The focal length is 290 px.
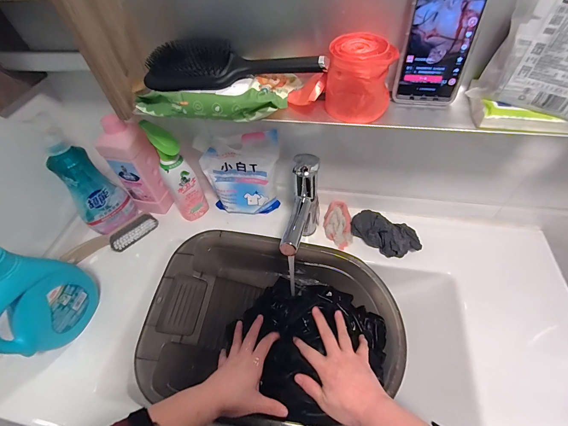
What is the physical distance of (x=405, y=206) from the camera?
669mm

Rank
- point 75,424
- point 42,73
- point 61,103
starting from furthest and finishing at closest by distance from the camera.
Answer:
point 61,103 > point 42,73 > point 75,424

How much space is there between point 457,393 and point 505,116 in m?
0.426

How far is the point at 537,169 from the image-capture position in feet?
1.726

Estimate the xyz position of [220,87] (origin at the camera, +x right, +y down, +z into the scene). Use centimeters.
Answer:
(-8.6, -17.0, 39.3)

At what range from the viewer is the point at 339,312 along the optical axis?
51.7 centimetres

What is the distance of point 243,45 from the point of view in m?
0.418

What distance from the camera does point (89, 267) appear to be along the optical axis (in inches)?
26.54

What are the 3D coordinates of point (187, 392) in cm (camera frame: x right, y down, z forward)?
(-12.9, 24.0, 38.7)

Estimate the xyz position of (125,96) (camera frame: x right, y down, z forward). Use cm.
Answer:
(-23.2, -17.1, 42.6)

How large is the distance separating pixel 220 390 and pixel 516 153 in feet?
1.974

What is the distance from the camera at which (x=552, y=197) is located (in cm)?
61.1

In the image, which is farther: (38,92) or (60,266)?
(38,92)

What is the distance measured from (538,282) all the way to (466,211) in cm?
18.8

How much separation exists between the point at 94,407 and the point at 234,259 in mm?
356

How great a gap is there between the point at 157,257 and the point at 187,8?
1.564ft

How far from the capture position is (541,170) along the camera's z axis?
1.735ft

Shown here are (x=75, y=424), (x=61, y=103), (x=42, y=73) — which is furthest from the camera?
(x=61, y=103)

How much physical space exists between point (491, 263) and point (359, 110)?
1.654ft

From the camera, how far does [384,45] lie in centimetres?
34.2

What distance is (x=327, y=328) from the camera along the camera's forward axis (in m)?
0.481

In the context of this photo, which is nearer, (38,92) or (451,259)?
(38,92)

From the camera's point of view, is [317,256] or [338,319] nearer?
[338,319]
